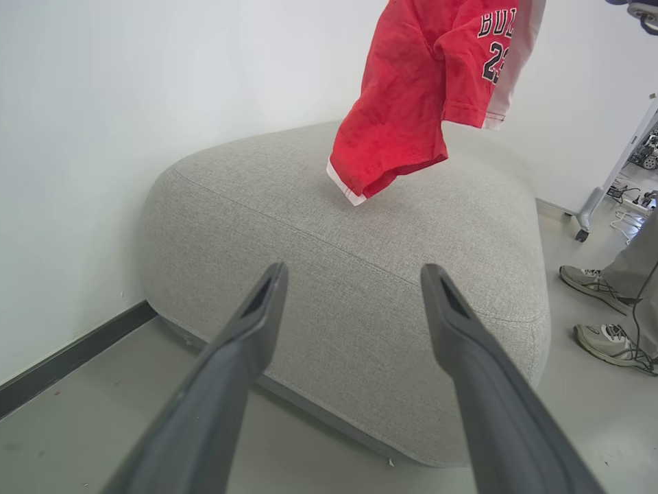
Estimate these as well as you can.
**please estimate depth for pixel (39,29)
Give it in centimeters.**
33.0cm

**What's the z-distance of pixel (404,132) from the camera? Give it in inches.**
14.6in

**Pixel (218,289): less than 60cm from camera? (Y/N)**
Y

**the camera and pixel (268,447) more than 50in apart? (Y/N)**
N

